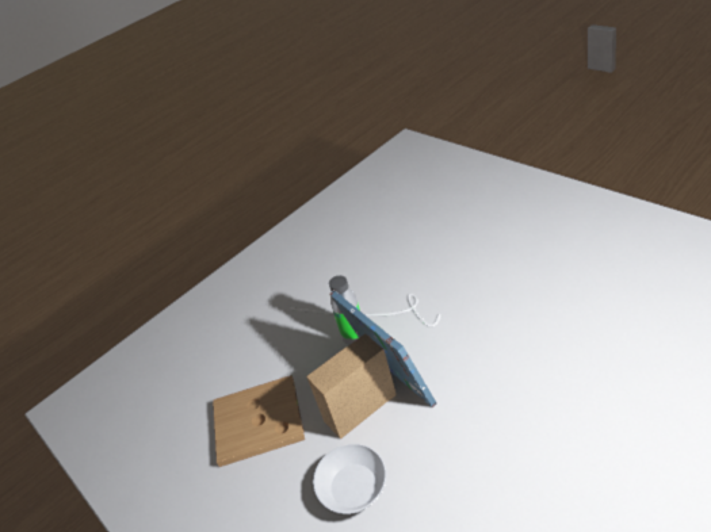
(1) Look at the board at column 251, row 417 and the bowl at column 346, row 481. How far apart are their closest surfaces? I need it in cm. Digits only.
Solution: 6.0
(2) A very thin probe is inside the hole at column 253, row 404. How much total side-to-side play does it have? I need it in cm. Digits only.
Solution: 2.1
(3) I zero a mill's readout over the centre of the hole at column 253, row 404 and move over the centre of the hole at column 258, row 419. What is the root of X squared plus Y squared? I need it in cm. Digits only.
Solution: 3.2
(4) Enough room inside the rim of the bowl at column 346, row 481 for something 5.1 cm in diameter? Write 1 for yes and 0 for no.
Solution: 1
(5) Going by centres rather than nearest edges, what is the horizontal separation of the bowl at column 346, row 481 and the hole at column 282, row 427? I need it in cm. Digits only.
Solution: 14.4
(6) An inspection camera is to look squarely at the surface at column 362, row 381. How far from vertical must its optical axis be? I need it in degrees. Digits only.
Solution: 90
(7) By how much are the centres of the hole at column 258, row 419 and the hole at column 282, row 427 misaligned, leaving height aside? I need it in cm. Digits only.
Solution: 4.3
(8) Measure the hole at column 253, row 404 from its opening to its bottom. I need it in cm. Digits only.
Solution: 0.5
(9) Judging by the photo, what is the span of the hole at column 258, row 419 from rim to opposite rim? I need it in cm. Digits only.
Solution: 2.2
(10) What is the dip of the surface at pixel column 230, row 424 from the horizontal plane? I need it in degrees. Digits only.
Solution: 0
